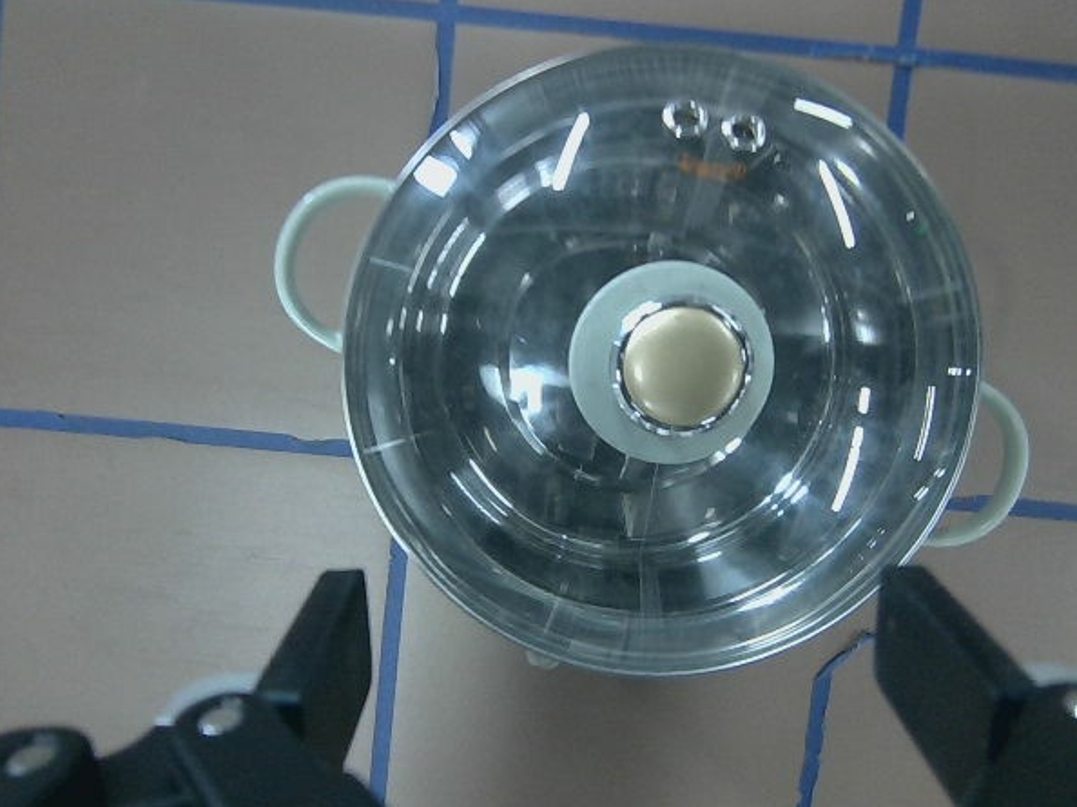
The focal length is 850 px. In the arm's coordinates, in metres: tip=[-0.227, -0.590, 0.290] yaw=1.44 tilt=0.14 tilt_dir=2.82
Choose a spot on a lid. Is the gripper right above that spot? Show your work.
Lid: pixel (662, 316)
Going straight down, the gripper lands at: (579, 421)
Error right in the image ≈ 0.021 m
Error up in the image ≈ 0.053 m
Image right, in the arm's axes = (cos(yaw), sin(yaw)) = (cos(1.44), sin(1.44)) = (0.130, 0.991)
Image up, in the arm's axes = (-sin(yaw), cos(yaw)) = (-0.991, 0.130)
Move = error right × image right + error up × image up = 0.021 × (0.130, 0.991) + 0.053 × (-0.991, 0.130) = (-0.050, 0.028) m
Target = tip + move = (-0.227, -0.590) + (-0.050, 0.028) = (-0.277, -0.562) m
Distance to move = √((-0.050)² + 0.028²) = 0.057 m
Lined up (within 0.02 m)? 0.057 ≥ 0.02, so no
